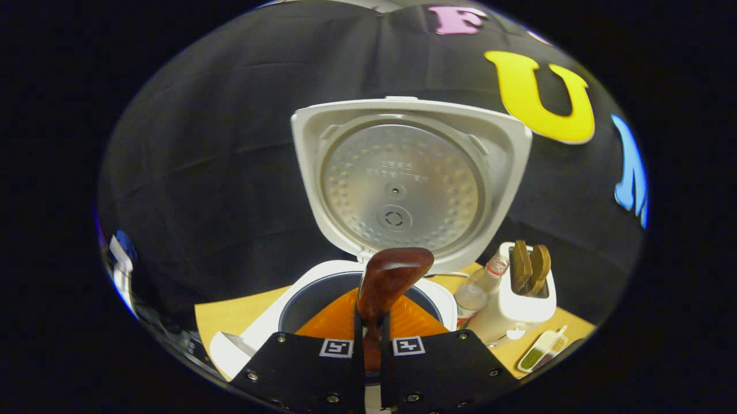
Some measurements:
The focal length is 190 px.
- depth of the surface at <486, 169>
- Somewhere near 0.137 metres.
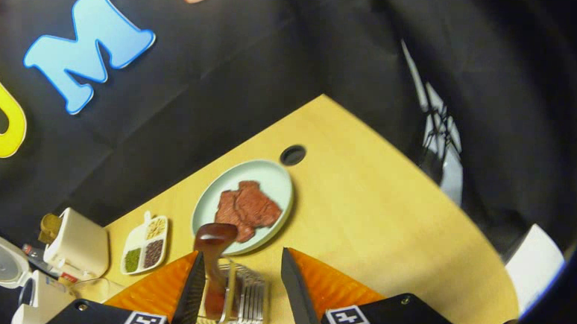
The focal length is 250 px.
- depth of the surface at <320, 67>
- Somewhere near 0.602 metres.
